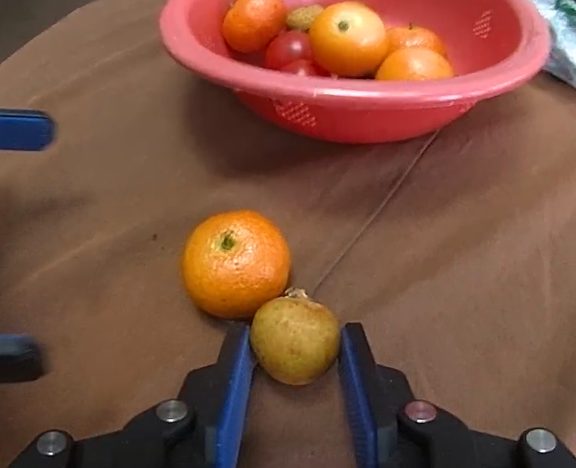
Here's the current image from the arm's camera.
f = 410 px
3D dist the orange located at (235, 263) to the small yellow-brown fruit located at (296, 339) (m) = 0.033
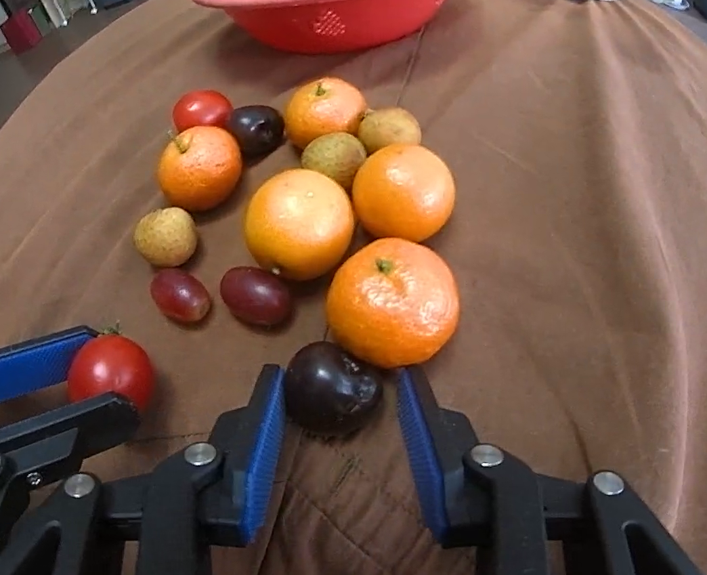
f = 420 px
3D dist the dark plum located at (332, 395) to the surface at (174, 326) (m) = 0.069
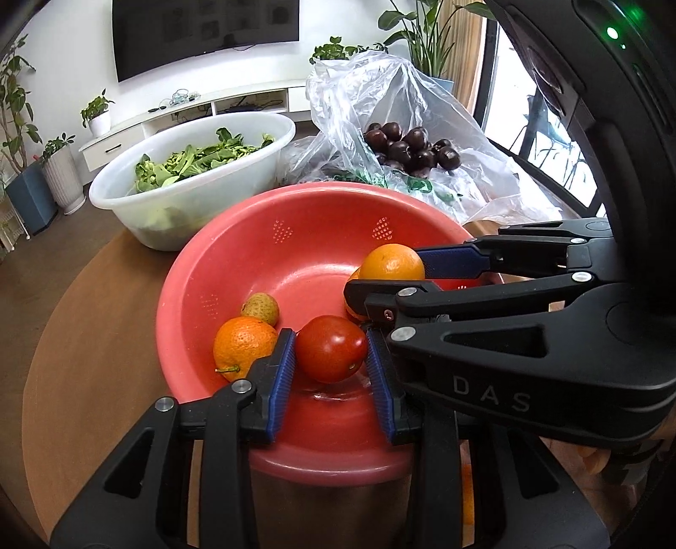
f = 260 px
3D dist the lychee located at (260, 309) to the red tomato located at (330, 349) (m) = 0.070
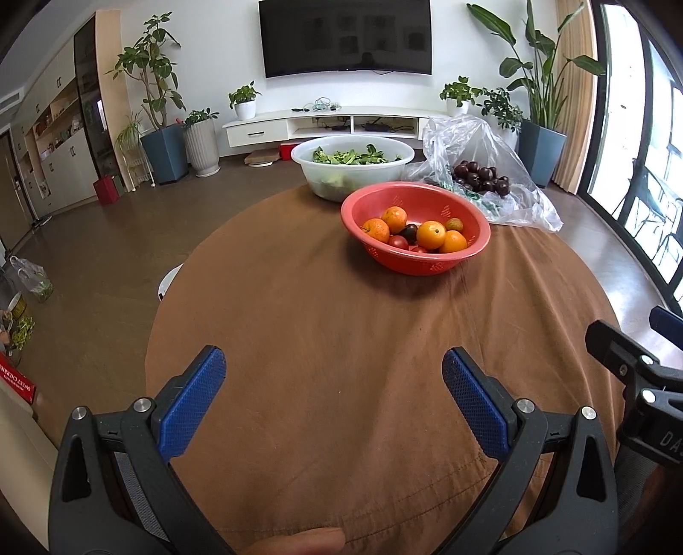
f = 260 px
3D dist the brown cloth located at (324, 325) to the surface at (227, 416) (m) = 0.136
